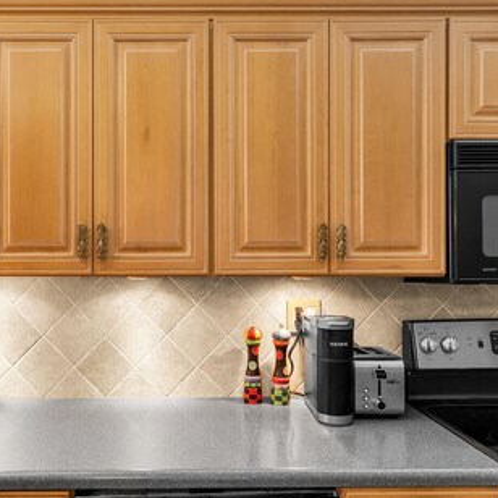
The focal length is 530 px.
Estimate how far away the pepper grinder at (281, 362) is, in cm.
184.9
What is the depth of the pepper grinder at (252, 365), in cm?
186.5
